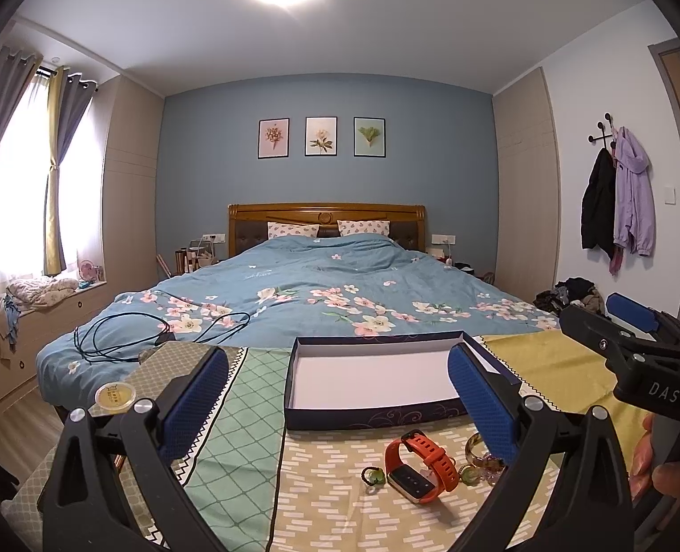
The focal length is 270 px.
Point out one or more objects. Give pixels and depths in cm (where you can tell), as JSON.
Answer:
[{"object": "open dark blue box", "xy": [370, 379], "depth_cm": 37.2}, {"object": "small round tin", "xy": [115, 396]}, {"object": "blue floral duvet", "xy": [335, 295]}, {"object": "green-stone ring", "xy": [373, 476]}, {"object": "orange watch", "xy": [417, 466]}]

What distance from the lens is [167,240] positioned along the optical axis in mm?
2488

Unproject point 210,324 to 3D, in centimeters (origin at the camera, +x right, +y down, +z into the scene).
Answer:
(-41.2, 15.7, 79.4)

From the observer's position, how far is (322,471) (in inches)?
8.19

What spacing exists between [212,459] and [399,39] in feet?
8.403

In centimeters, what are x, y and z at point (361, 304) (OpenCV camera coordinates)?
(7.4, 9.8, 95.2)

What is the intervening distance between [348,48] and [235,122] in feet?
4.284

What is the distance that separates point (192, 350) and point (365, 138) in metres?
2.442

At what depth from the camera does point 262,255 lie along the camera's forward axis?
186.9 cm

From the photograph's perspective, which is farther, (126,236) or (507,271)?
(507,271)

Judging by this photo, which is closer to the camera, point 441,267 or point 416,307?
point 416,307

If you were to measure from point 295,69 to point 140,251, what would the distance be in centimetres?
238.4

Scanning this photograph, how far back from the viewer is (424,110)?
7.479 feet

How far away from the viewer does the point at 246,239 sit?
238.9cm

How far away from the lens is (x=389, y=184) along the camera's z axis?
2.430m

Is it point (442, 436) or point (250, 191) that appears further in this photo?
point (250, 191)

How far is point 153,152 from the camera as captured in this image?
2195 mm

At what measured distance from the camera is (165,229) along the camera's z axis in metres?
2.464
